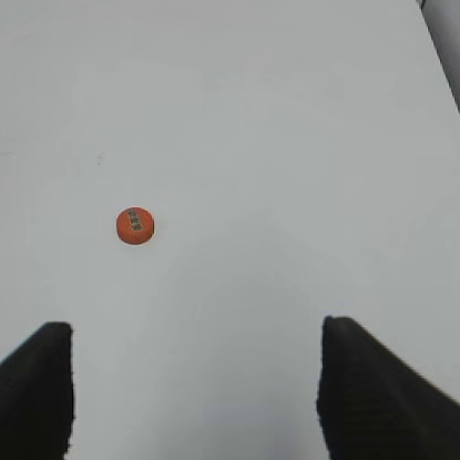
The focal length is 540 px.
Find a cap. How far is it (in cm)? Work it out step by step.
Position in the image: (135, 225)
Edge pixels: (116, 225), (154, 225)
Size in pixels = 154 − 116 = 38 px
True size ≈ 2.9 cm
Distance = focal length × true size ÷ size in pixels = 540 × 2.9 ÷ 38 = 41.2 cm
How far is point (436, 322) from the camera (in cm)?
39.8
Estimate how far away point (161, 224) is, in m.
0.44
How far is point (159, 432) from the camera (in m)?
0.34
